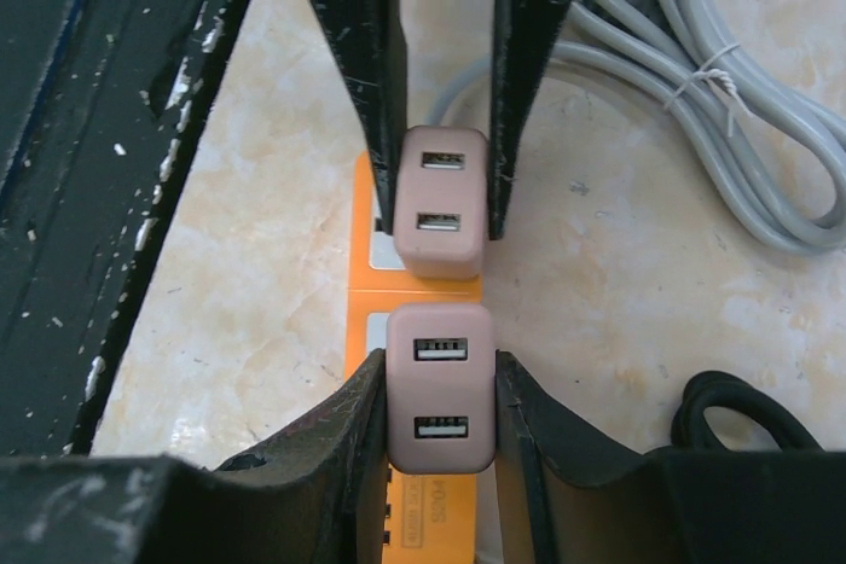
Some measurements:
Suppose someone insists the plug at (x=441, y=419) is not farther from the camera than the orange power strip. Are they right or wrong?
=> Right
Would the orange power strip need a longer hook than the plug to pull it in to the camera?
=> Yes
